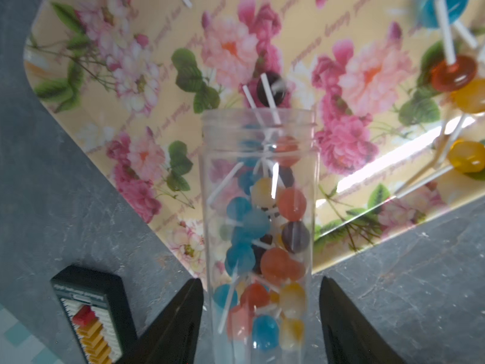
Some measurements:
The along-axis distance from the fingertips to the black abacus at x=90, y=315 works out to 5.5cm.
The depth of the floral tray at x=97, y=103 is 13.5cm.
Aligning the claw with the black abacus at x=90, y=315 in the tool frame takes 16.1cm left and 11.1cm down.
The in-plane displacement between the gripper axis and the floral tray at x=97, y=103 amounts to 10.8cm left and 6.8cm up.
